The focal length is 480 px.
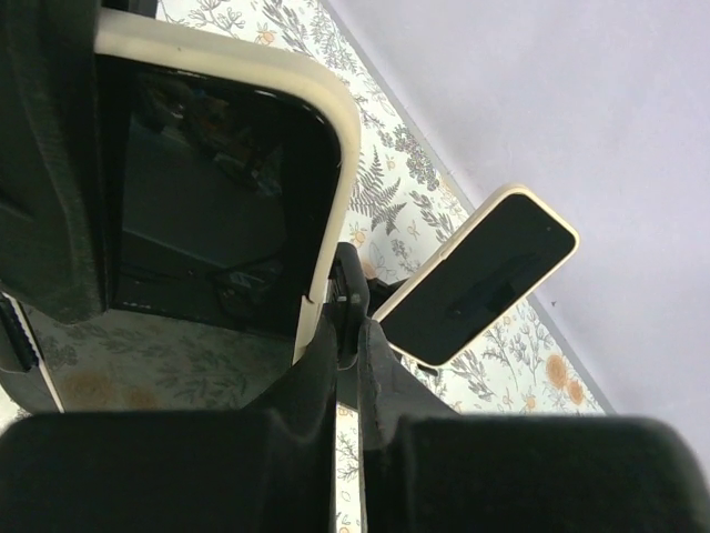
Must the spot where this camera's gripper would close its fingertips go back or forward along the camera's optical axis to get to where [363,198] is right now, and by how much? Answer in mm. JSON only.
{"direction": "forward", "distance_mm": 327}

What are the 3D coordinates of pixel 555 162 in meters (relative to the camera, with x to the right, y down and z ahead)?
(0.209, -0.108, 0.499)

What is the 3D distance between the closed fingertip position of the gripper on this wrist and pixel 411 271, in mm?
342

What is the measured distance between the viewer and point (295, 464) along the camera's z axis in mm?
46

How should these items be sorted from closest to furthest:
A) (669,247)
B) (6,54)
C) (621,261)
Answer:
(6,54)
(669,247)
(621,261)

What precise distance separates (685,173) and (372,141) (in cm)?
29.4

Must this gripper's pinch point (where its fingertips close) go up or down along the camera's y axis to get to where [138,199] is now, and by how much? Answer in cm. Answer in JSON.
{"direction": "up", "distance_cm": 3.4}

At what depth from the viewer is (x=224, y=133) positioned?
0.086 metres

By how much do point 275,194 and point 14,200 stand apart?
0.148 feet

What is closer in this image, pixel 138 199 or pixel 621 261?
pixel 138 199

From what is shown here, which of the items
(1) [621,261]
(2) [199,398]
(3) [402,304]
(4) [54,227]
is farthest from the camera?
(1) [621,261]

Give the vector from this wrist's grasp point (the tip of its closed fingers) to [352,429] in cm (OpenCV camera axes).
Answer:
(0.0, 1.6, -4.3)

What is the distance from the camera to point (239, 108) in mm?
81

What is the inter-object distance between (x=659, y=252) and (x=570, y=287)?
11.0cm

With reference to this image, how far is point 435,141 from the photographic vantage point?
0.567 meters

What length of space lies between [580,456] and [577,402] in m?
0.623

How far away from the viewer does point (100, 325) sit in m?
0.126

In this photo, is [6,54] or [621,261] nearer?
[6,54]

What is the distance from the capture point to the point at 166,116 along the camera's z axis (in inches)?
3.29

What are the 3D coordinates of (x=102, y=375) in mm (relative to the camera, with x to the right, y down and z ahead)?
(-75, 32, 141)

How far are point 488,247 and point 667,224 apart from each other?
26.1cm

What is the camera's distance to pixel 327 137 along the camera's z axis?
0.081 m

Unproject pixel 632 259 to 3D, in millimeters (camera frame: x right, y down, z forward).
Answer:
(296, -8, 508)

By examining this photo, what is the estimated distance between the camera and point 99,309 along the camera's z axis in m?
0.108

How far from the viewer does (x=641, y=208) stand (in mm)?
473

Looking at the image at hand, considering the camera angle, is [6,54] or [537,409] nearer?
[6,54]
